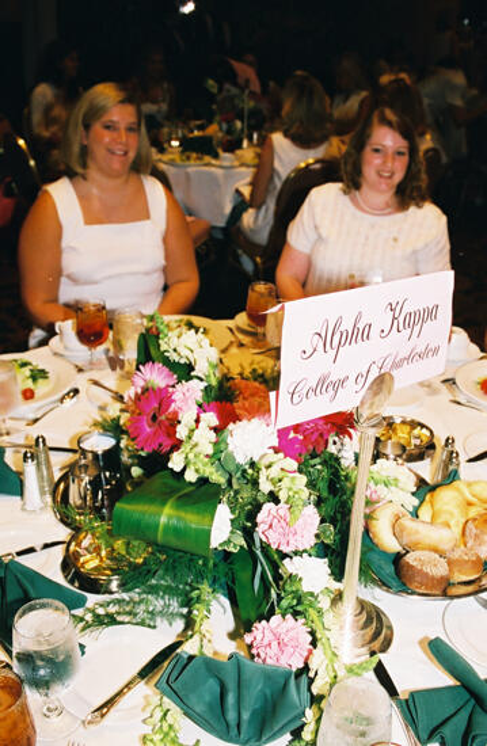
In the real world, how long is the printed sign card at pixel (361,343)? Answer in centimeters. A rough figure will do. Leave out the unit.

24

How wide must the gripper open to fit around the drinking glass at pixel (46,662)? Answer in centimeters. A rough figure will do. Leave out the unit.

8

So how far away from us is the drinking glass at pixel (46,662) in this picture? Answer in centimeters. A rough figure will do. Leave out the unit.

120

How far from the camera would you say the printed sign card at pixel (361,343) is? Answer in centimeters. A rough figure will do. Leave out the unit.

125

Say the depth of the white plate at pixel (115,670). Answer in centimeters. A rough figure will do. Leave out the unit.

128

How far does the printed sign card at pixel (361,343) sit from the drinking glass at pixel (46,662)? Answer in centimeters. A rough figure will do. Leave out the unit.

52

